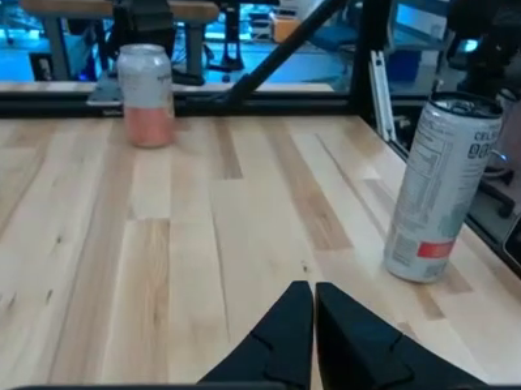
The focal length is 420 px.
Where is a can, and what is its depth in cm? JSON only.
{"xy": [458, 125], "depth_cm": 29.3}
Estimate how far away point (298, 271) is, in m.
0.376
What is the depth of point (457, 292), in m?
0.369
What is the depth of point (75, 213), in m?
0.424
